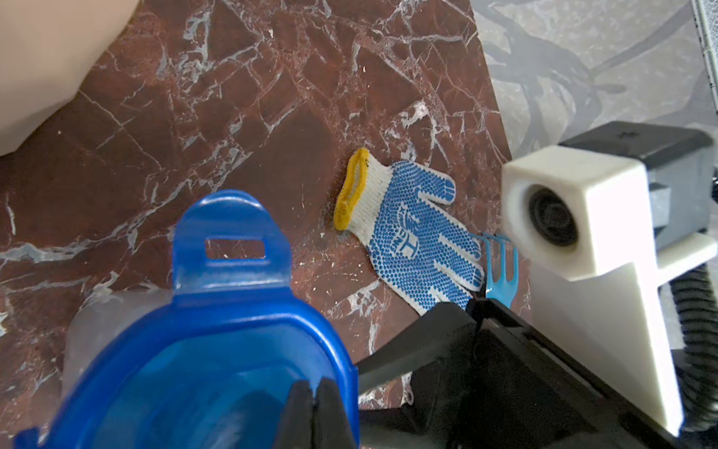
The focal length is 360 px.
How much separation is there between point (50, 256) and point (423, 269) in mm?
297

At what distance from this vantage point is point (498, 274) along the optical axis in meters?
0.446

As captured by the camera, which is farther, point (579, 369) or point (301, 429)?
point (579, 369)

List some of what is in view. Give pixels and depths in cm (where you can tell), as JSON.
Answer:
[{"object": "blue fork", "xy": [498, 265], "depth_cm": 45.0}, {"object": "blue-dotted glove", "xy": [413, 232], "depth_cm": 36.4}, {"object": "blue lid", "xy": [191, 376]}]

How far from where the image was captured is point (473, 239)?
0.434 metres

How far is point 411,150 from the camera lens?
0.385 metres

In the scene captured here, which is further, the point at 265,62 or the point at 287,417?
the point at 265,62

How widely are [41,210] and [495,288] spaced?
0.421 meters

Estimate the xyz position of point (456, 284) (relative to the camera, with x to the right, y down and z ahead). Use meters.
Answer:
(0.101, 0.058, 0.408)

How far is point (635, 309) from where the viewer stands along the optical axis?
11.7 cm

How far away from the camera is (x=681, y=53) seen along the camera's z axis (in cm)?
45.4

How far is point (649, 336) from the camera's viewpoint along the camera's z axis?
0.118m

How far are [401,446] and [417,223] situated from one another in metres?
0.230

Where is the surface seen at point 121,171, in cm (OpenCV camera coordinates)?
(-14.2, -2.9, 19.6)

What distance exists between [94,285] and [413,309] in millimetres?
272

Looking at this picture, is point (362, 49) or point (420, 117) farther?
point (420, 117)

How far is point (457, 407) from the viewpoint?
17.4 cm

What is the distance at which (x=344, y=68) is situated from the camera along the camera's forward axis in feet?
1.075
